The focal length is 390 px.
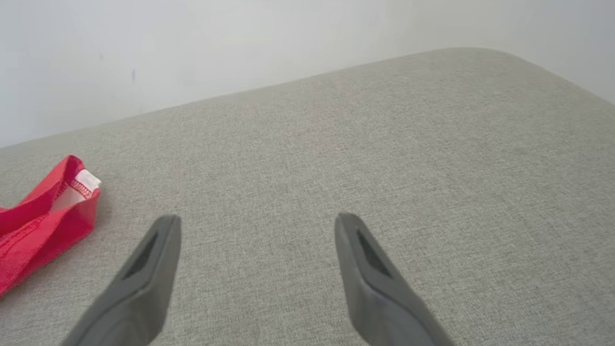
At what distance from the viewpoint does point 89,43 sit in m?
0.48

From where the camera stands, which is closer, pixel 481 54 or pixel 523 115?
pixel 523 115

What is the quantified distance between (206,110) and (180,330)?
9.72 inches

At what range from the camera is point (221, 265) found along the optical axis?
20.3cm

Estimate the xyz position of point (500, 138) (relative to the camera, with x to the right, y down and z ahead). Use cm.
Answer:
(13.0, -2.3, 27.7)

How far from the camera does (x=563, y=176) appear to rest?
0.24 metres

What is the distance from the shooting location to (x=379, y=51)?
0.57 m

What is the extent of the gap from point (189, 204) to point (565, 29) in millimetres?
615

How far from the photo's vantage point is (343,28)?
54.1 cm

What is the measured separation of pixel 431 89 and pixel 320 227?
7.54 inches

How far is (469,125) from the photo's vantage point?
0.29m

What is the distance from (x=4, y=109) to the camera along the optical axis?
0.50 metres

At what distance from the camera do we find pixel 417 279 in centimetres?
19.0

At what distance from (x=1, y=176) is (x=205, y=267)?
0.24 m

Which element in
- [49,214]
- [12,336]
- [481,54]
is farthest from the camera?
[481,54]

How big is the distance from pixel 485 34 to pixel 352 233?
22.82 inches

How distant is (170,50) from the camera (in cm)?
51.2

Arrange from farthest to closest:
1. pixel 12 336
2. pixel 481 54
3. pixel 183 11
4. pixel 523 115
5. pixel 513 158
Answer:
1. pixel 183 11
2. pixel 481 54
3. pixel 523 115
4. pixel 513 158
5. pixel 12 336

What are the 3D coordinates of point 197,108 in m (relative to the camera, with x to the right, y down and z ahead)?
(-0.112, -0.065, 0.391)

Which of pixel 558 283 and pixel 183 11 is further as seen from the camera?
pixel 183 11

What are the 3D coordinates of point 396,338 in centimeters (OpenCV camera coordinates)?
(1.6, 3.0, 7.2)

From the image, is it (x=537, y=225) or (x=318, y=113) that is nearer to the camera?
(x=537, y=225)

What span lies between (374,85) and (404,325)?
319 mm
